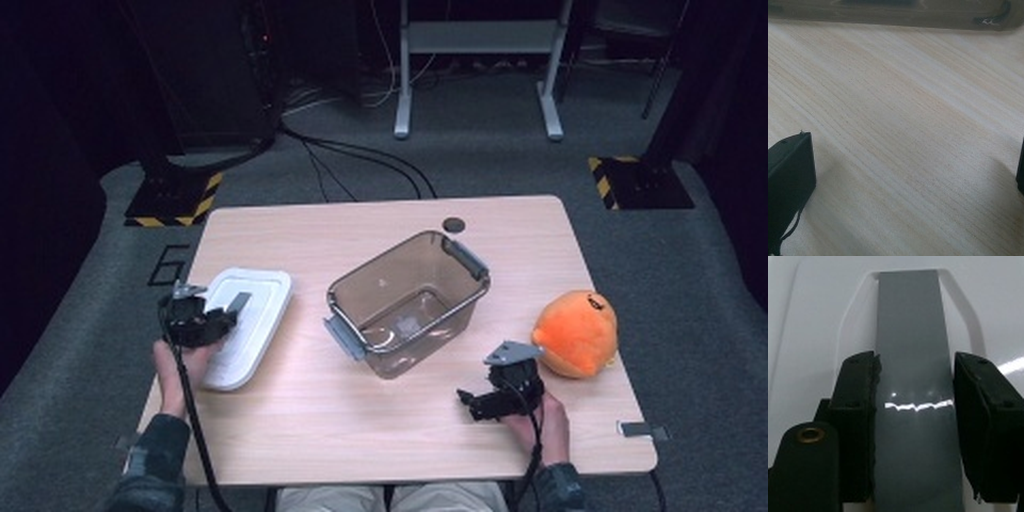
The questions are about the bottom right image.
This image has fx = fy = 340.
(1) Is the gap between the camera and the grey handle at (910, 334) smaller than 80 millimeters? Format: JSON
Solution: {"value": false}
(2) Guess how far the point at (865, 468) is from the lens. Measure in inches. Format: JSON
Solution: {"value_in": 3.2}
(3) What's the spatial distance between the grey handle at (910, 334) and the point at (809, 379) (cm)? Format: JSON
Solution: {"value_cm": 5.5}
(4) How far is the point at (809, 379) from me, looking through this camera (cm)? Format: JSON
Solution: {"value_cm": 16.1}
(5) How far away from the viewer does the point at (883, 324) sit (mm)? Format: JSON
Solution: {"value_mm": 143}
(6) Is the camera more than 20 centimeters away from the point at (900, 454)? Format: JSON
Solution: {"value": false}
